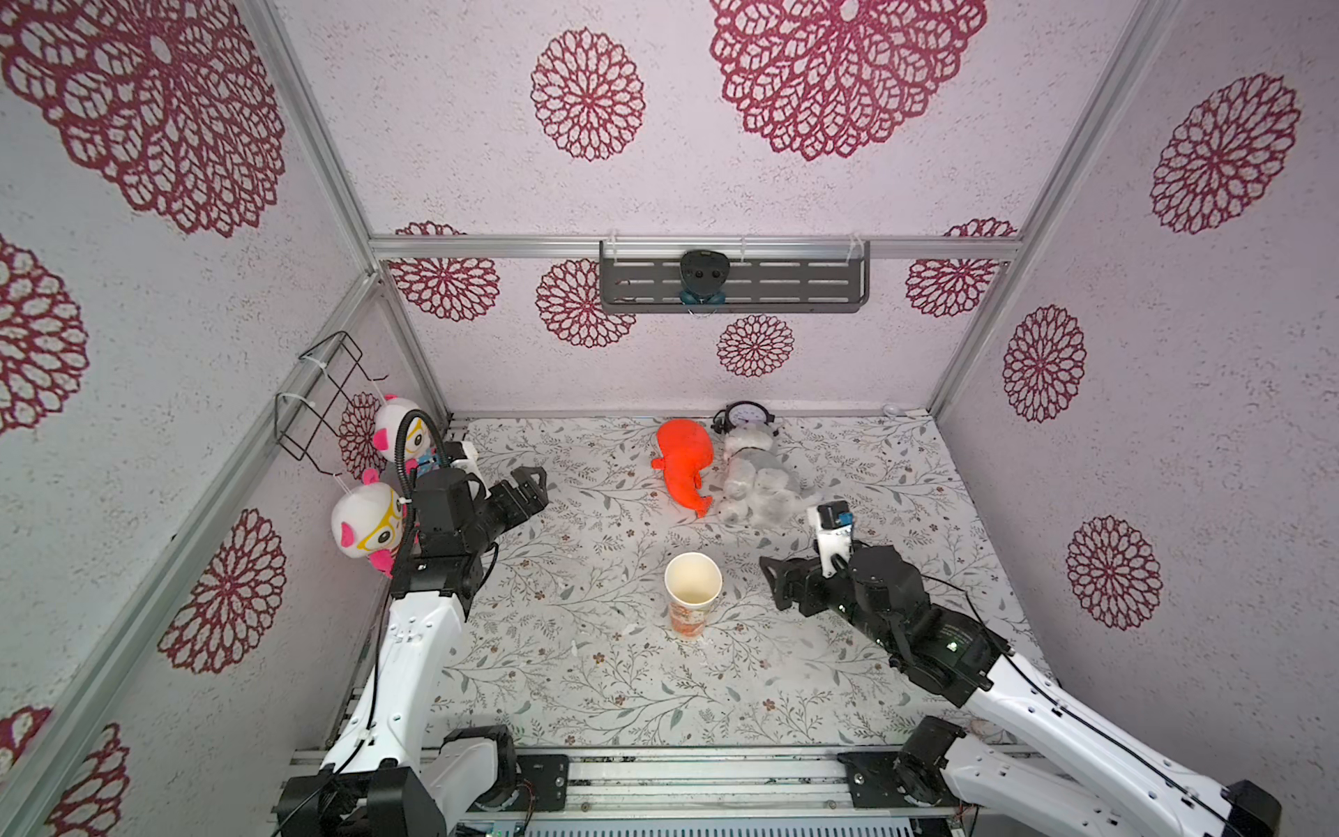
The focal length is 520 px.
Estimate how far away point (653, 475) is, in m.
1.12
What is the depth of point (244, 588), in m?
0.69
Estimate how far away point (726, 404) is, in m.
1.25
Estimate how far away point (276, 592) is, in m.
0.75
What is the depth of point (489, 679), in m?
0.85
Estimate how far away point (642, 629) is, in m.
0.91
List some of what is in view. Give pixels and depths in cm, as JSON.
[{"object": "white grey plush rabbit", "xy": [758, 489], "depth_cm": 96.6}, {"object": "small alarm clock", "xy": [736, 413], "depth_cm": 121.6}, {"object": "black wire basket", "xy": [311, 416], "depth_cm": 76.9}]
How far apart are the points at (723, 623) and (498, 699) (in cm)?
39.2
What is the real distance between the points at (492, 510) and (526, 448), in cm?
50.1
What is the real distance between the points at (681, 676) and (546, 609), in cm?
26.7
